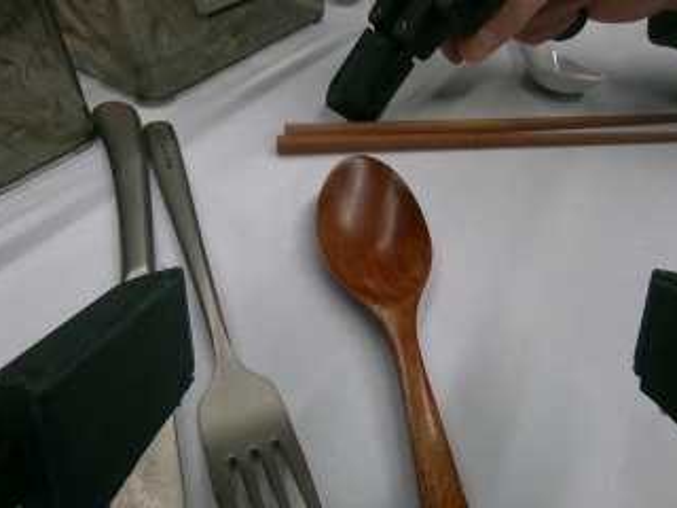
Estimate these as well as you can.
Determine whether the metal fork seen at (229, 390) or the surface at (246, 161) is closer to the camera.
the metal fork seen at (229, 390)
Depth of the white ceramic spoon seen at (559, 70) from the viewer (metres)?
0.26 metres
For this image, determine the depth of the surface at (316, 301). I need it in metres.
0.16 metres
